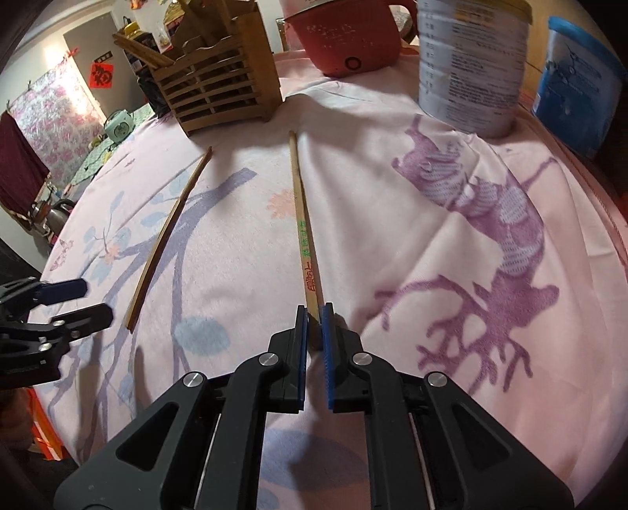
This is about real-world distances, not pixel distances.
The distance separating pixel (x=367, y=72) and pixel (x=159, y=98) is roughly 45 cm.
Pixel (x=367, y=72) has a depth from the camera of 28 cm.
Taking depth into account, pixel (x=196, y=180) and pixel (x=293, y=247) are 15 cm apart.
From the viewpoint of this photo, pixel (x=293, y=247) is 16 cm away.
The distance of pixel (x=278, y=254) from pixel (x=424, y=270) is about 9 cm.
The depth of pixel (x=159, y=98) is 38 cm.
The distance between the camera and pixel (x=413, y=132) comes out to 20 cm.
Out of pixel (x=278, y=254) and pixel (x=424, y=270), closest to the camera is pixel (x=424, y=270).
